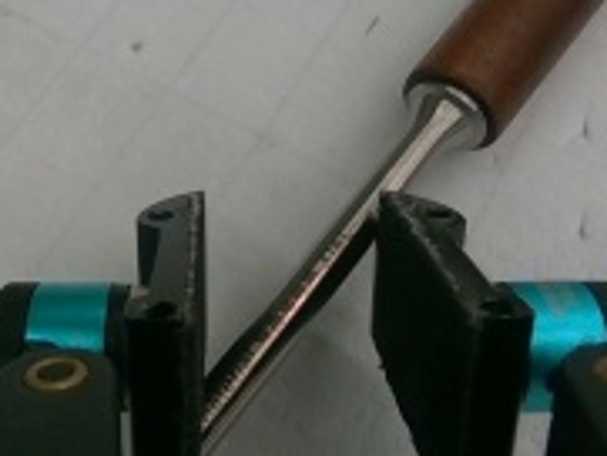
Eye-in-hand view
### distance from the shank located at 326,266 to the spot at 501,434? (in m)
0.032 m

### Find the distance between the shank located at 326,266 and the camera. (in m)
0.097 m

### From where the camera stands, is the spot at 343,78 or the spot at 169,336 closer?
the spot at 169,336

